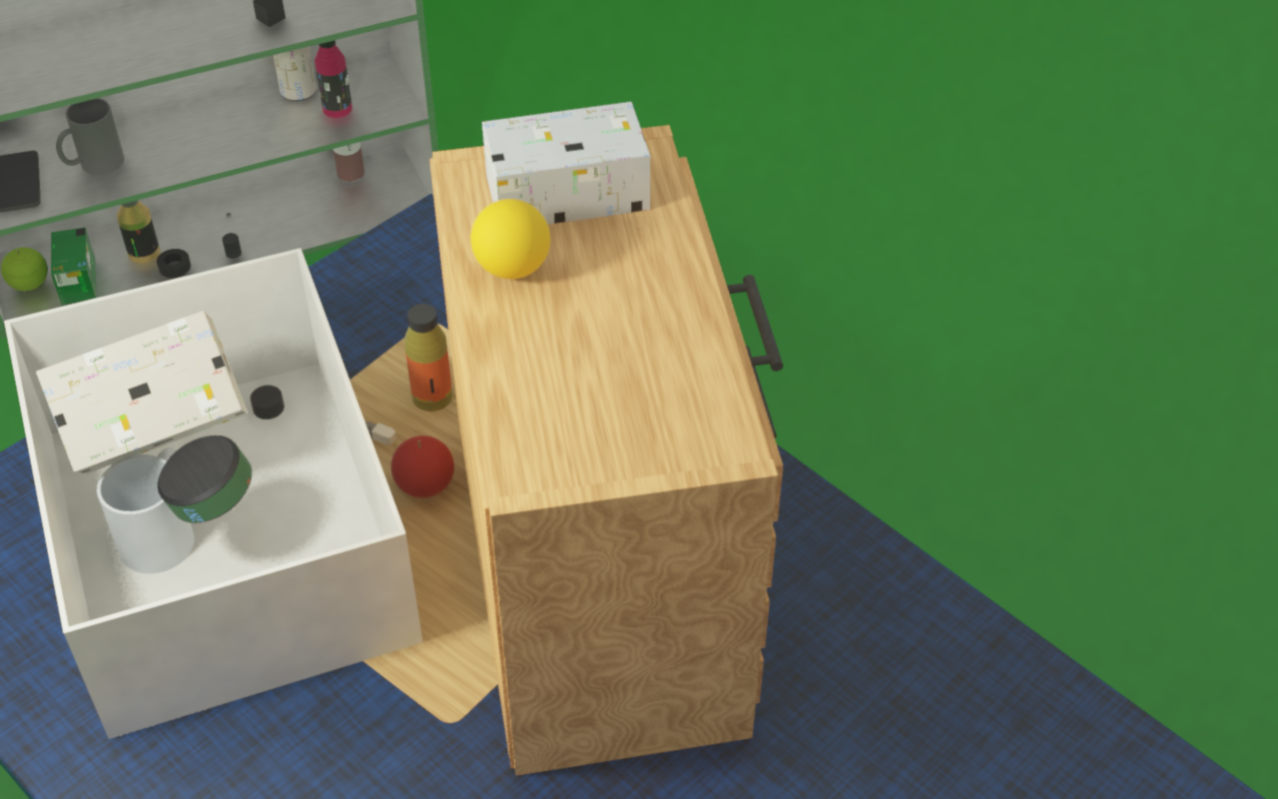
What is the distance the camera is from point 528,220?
1.413 meters

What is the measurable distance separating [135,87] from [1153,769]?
198.3cm

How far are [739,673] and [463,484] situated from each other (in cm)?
42.2

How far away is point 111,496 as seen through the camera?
169.3 centimetres

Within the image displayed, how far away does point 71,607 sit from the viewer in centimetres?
153.3

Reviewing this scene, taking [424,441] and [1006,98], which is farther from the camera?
[1006,98]

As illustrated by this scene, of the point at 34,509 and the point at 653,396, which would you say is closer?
the point at 653,396

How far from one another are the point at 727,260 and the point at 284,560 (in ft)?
5.316

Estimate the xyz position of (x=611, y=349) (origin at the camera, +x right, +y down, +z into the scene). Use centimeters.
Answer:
(-2.2, -4.1, 140.0)

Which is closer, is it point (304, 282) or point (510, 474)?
point (510, 474)

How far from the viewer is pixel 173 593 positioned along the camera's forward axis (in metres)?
1.692

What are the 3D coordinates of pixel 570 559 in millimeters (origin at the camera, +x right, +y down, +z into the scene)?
(-53, 125, 1340)

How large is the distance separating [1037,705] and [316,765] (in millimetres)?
671

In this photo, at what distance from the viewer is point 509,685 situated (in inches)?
57.17

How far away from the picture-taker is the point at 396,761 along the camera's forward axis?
5.153 feet

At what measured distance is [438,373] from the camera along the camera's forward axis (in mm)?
1821

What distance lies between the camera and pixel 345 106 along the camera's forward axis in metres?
3.092

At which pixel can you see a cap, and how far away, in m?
[267, 401], 1.840 m
